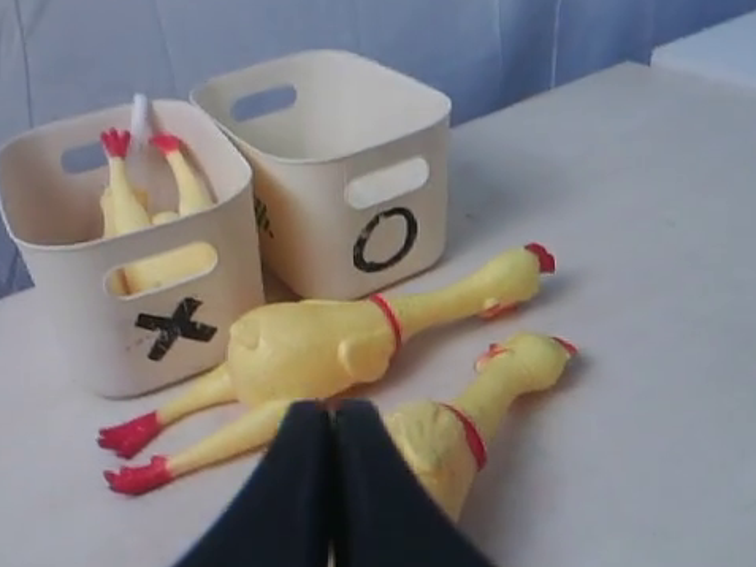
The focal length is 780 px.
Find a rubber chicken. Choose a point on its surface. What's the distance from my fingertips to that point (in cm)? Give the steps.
Where the fingertips would meet: at (337, 455), depth ≈ 12.0 cm
Rubber chicken: at (313, 347), depth ≈ 53.2 cm
Ahead = object depth - fingertip depth = 53.2 - 12.0 = 41.2 cm
Right of the fingertips ≈ -1.1 cm
Down from the fingertips ≈ 3.6 cm
Total distance = sqrt(ahead^2 + right^2 + down^2) = sqrt(41.2^2 + (-1.1)^2 + 3.6^2) = 41.4 cm
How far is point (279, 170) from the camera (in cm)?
60.7
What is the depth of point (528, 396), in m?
0.558
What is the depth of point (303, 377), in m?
0.529
